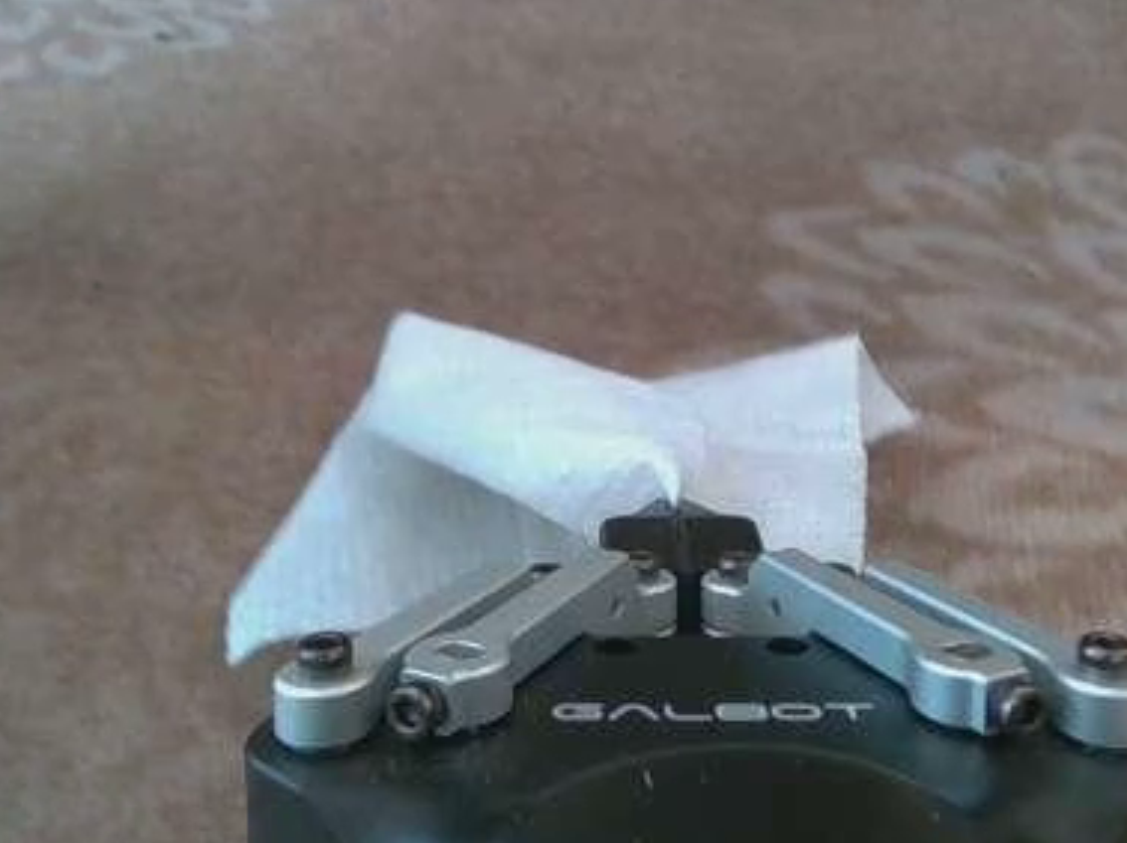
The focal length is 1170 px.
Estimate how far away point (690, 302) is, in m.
0.371
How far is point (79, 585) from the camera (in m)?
0.264
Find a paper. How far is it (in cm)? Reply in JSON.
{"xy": [487, 451], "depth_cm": 26.4}
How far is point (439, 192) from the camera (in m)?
0.435
